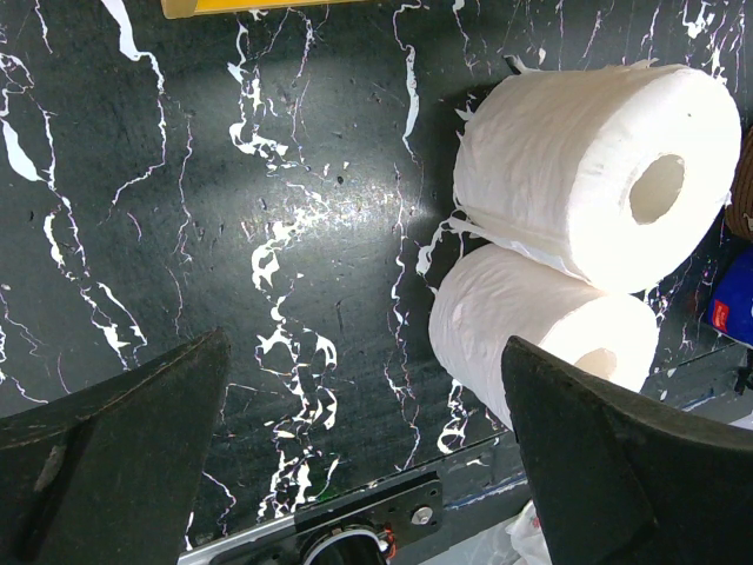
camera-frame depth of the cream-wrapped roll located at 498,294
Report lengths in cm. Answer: approx. 27.9 cm
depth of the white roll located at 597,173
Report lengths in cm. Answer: approx. 20.7 cm
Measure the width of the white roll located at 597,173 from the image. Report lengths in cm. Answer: approx. 14.0 cm
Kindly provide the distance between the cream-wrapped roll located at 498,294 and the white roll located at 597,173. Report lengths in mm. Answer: approx. 95 mm
